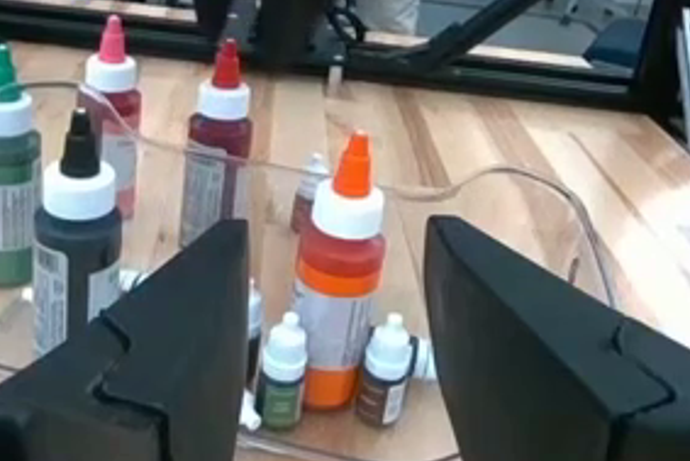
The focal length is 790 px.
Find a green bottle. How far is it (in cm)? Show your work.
Pixel: (3, 140)
Endpoints: (4, 45), (4, 286)
Span in the image = 286 − 45 = 241 px
Physical span ≈ 12.0 cm
Distance from the camera = focal length × physical span / span in the image = 790 × 12.0 / 241 = 39.3 cm
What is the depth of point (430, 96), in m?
0.758
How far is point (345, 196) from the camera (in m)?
0.310
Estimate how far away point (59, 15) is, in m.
0.793
